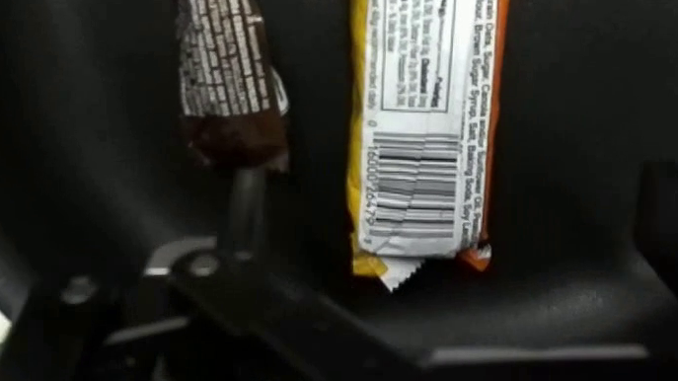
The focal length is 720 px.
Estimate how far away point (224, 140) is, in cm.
19.8
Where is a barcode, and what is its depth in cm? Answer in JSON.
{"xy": [414, 191], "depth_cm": 20.2}
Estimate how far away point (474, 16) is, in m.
0.185
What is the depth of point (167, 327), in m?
0.106
